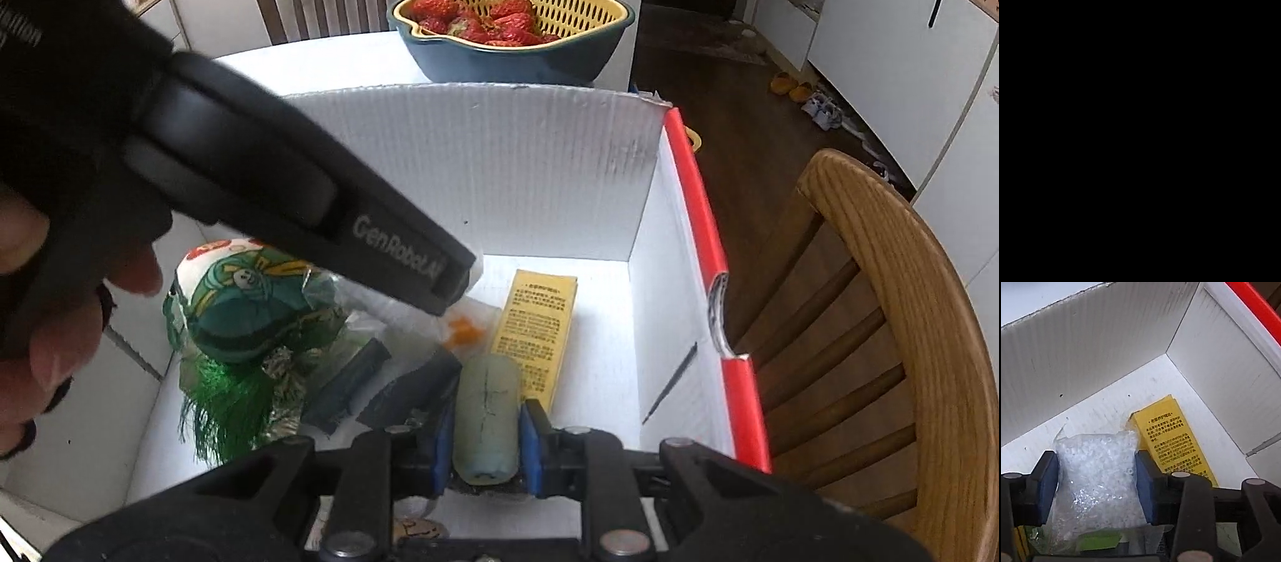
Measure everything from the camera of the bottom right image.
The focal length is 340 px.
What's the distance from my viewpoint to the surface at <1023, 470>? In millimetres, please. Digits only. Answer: 214
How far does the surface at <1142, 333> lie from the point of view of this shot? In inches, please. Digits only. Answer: 8.2
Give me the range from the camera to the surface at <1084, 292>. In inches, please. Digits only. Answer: 5.5
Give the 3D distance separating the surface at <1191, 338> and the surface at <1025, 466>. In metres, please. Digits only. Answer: 0.141
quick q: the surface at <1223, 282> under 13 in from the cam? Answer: Yes
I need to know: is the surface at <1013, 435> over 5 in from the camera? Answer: Yes
